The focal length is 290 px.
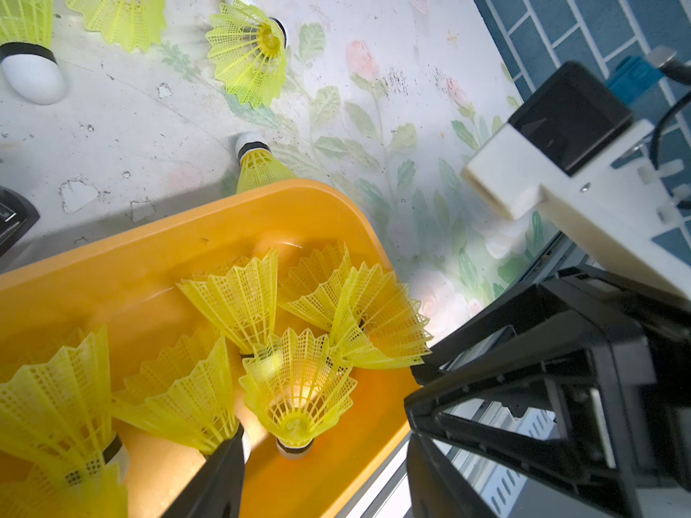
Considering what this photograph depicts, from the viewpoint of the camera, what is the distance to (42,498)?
0.111 meters

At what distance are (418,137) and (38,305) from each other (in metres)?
0.360

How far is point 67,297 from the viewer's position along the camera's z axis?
0.126 m

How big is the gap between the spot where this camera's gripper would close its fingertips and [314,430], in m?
0.080

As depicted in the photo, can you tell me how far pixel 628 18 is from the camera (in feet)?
1.441

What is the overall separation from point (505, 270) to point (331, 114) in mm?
278

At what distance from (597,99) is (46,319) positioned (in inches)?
9.73

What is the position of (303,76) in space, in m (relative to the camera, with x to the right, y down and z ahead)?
(-0.042, -0.166, 0.291)

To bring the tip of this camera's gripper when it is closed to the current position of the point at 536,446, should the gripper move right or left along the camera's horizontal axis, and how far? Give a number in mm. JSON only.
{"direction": "right", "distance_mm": 89}

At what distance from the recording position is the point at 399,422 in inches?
7.31

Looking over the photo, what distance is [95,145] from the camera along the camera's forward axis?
7.30 inches

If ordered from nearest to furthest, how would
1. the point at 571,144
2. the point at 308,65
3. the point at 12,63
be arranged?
the point at 571,144 → the point at 12,63 → the point at 308,65

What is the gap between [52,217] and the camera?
164 mm

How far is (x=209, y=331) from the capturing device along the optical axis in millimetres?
181

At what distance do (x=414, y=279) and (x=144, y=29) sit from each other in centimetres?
29.4

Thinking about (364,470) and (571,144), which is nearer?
(571,144)

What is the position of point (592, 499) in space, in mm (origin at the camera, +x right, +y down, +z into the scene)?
(94, 86, 112)

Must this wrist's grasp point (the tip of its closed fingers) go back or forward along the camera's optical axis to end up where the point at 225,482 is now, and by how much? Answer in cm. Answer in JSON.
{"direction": "back", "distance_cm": 2.3}

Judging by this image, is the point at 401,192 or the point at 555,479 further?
the point at 401,192

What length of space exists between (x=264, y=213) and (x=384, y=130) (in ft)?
0.673

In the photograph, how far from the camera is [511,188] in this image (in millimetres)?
118

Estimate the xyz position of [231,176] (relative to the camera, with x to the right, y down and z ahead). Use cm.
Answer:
(-9.1, -6.1, 22.8)

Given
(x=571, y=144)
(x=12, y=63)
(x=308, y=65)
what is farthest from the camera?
(x=308, y=65)

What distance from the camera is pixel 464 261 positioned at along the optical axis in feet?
1.135

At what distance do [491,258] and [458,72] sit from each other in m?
0.257

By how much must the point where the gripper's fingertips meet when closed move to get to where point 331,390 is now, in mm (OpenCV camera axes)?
(-2, 19, 81)
